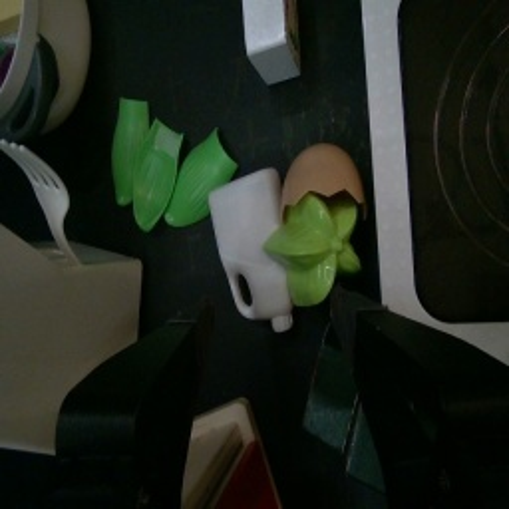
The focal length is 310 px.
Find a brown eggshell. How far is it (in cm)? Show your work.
Pixel: (327, 169)
Opposite edges: (287, 178), (361, 180)
Size in pixels = √((361 - 287)² + (180 - 178)²) = 74 px
Actual size ≈ 3.6 cm
Distance = focal length · actual size / size in pixels = 310 · 3.6 / 74 = 15.1 cm
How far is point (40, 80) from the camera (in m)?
0.180
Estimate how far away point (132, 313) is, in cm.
20.8
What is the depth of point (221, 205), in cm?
17.4
